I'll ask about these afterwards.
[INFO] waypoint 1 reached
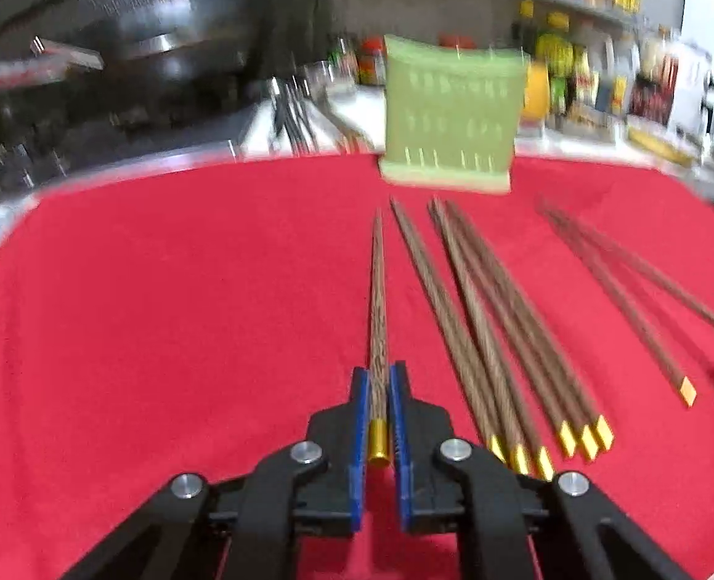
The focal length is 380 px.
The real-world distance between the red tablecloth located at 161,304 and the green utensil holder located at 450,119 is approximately 300 millimetres.
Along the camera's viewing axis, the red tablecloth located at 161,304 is 238 millimetres out.
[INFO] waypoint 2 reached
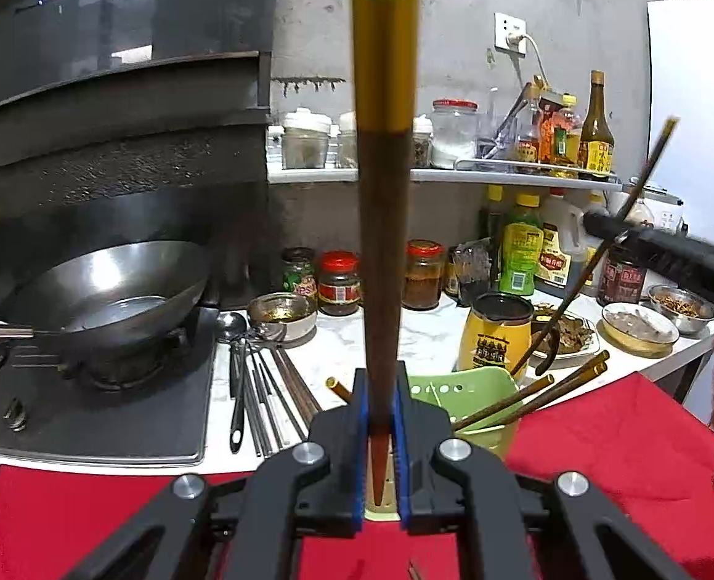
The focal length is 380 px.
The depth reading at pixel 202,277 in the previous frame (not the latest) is 259 millimetres.
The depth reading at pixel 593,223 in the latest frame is 219 millimetres.
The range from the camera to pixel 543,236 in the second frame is 804 millimetres.
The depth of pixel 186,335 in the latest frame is 563 millimetres.
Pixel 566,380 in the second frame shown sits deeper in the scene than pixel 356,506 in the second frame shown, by 153 millimetres.
